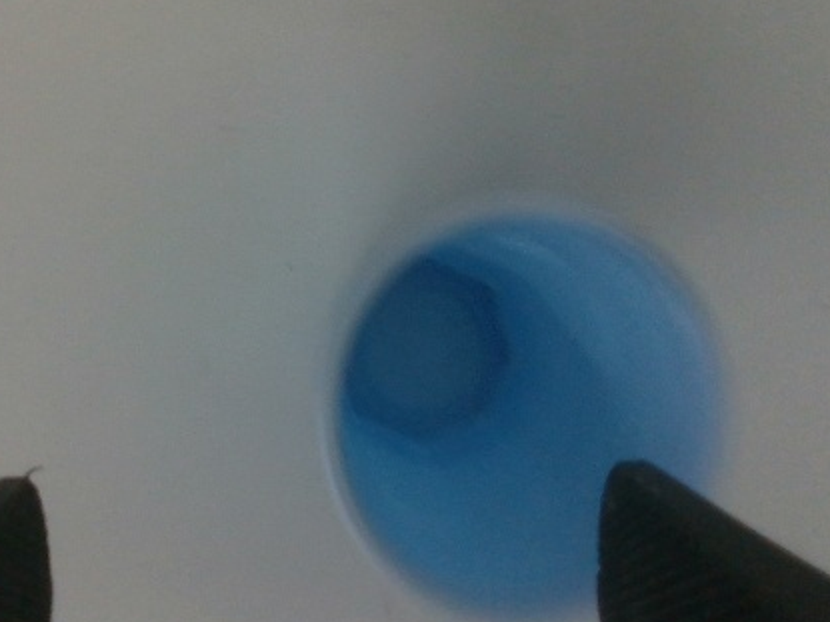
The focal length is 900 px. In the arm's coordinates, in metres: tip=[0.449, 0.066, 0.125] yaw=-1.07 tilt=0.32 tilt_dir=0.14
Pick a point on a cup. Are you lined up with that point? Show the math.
Cup: pixel (527, 415)
Where the gripper would land: (264, 389)
Offset right in the image ≈ 0.063 m
Offset up in the image ≈ -0.008 m
Image right, in the arm's axes = (cos(yaw), sin(yaw)) = (cos(-1.07), sin(-1.07)) = (0.480, -0.877)
Image up, in the arm's axes = (-sin(yaw), cos(yaw)) = (0.877, 0.480)
Move = offset right × image right + offset up × image up = 0.063 × (0.480, -0.877) + (-0.008) × (0.877, 0.480) = (0.023, -0.059) m
New position = tip + move = (0.449, 0.066) + (0.023, -0.059) = (0.472, 0.007) m
Distance to move = √(0.023² + (-0.059)²) = 0.063 m
Lined up (within 0.02 m)? 0.063 ≥ 0.02, so no
